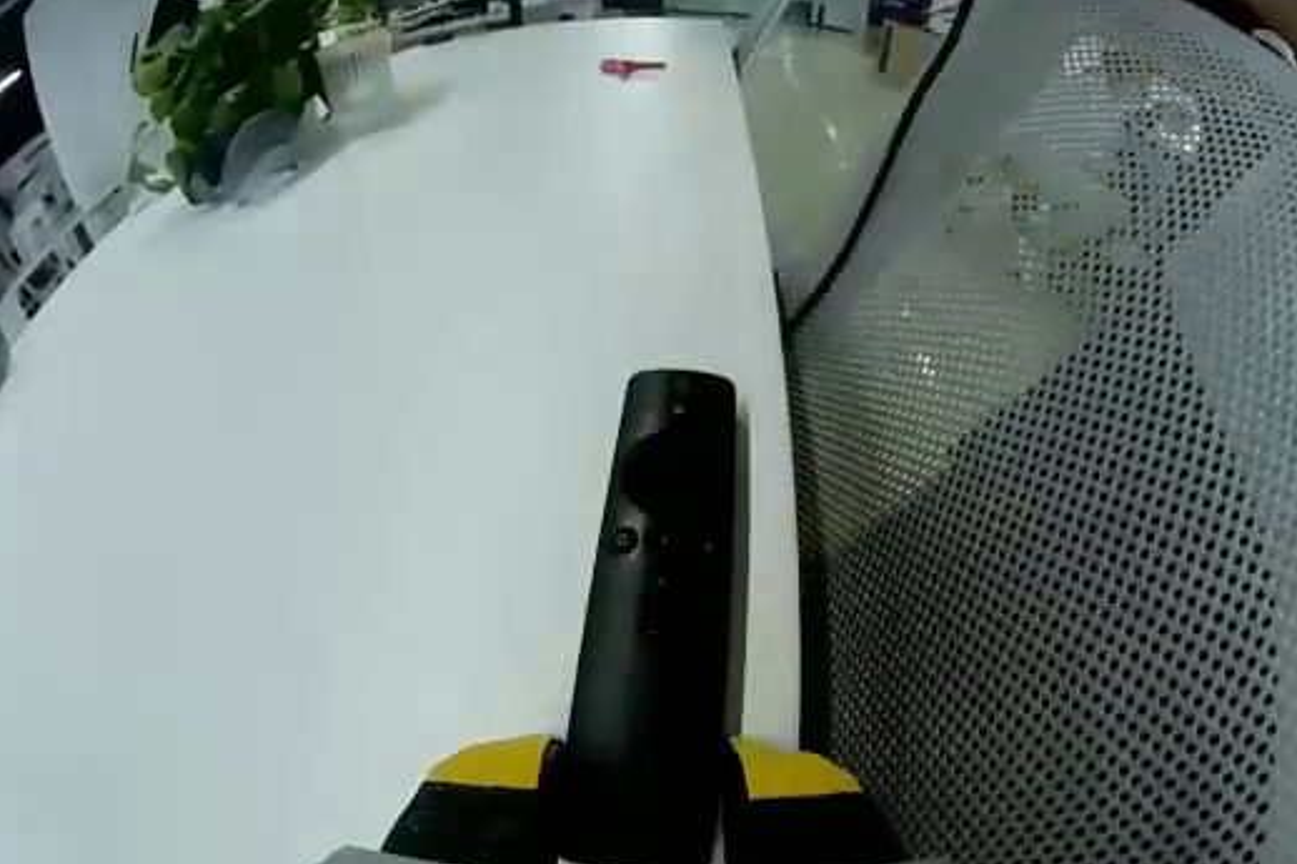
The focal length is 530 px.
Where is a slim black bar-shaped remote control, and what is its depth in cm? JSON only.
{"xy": [637, 765], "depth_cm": 10.2}
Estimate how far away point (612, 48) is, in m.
0.658
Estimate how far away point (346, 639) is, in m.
0.142
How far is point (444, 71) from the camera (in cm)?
65.1
